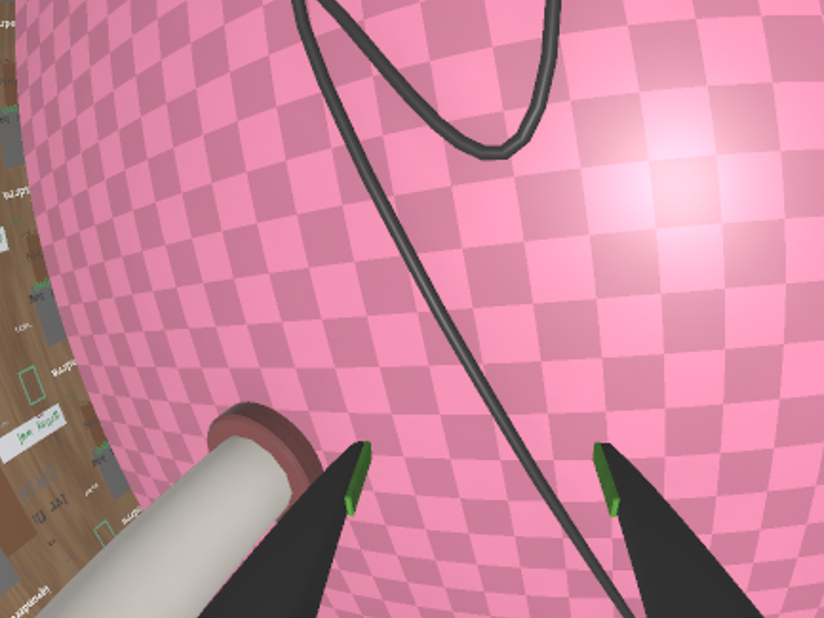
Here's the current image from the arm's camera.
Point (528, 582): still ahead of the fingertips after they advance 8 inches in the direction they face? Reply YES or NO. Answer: NO
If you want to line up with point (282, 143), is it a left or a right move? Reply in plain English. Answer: left
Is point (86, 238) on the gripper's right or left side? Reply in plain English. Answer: Left for point (86, 238).
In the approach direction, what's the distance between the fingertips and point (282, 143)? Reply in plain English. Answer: Roughly 5 inches ahead of the tips.
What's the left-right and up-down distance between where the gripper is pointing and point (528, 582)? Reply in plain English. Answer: 1 inch right and 7 inches down, then it's aligned.
